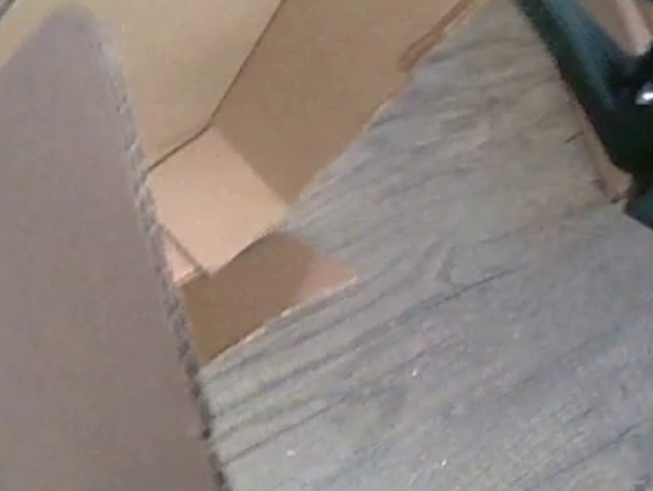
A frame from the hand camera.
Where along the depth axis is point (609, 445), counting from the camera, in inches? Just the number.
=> 19.5
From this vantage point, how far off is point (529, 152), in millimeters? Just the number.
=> 541
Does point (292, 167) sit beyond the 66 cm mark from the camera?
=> No.
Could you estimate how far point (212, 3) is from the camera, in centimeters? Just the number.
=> 31.9
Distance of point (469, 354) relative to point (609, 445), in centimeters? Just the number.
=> 10.6
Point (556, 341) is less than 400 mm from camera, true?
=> No.
